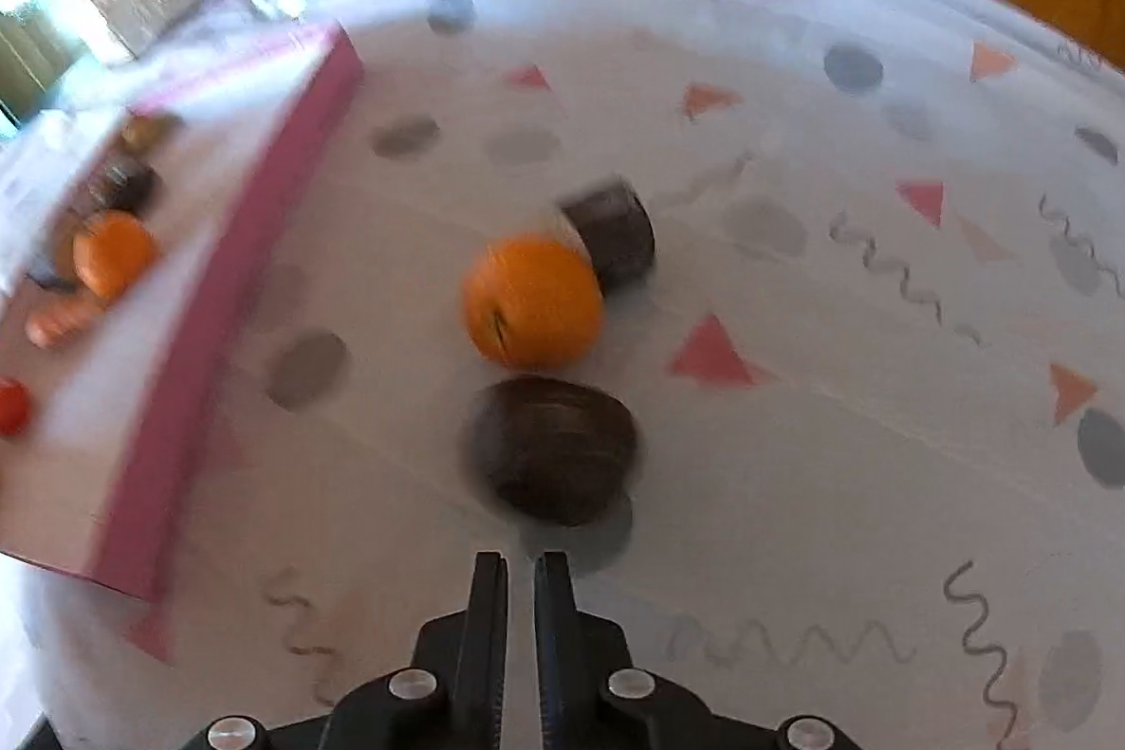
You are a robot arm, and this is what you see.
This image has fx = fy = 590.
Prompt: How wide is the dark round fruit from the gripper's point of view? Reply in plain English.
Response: The real width of the dark round fruit is roughly 42mm.

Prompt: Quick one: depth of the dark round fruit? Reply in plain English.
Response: Looking through the camera, the dark round fruit is about 136mm away.

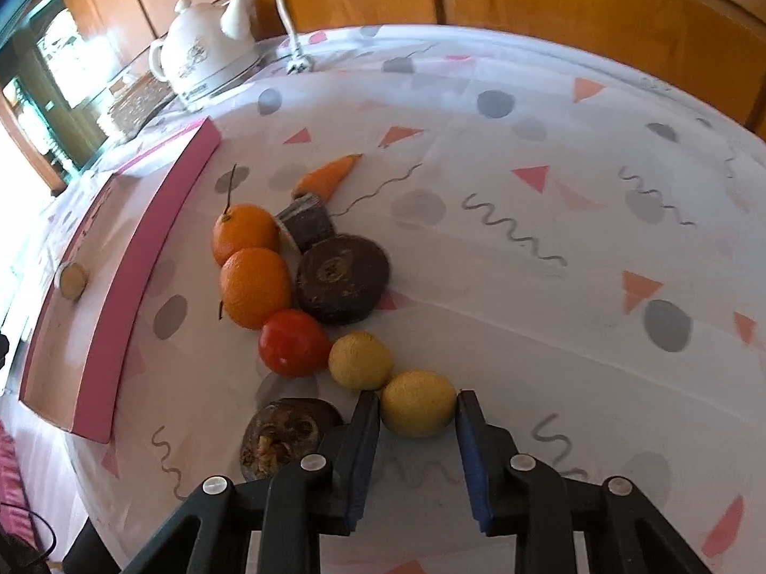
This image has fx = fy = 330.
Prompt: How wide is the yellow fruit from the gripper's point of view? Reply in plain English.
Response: The real width of the yellow fruit is roughly 27mm.

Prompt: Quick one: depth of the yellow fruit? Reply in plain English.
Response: Looking through the camera, the yellow fruit is about 111mm away.

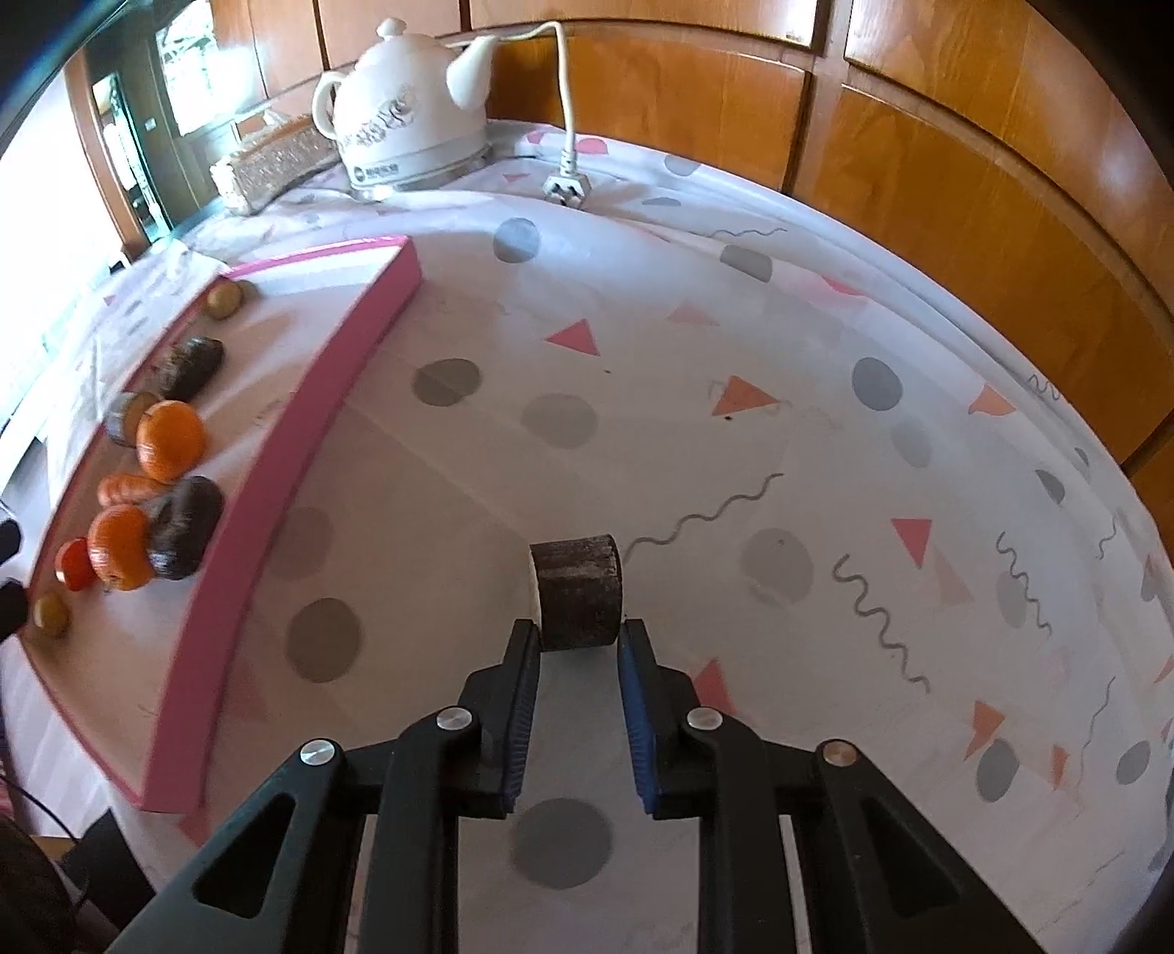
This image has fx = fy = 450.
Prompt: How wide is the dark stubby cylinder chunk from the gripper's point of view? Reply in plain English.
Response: The real width of the dark stubby cylinder chunk is roughly 24mm.

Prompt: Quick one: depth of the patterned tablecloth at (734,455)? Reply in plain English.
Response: Looking through the camera, the patterned tablecloth is about 180mm away.

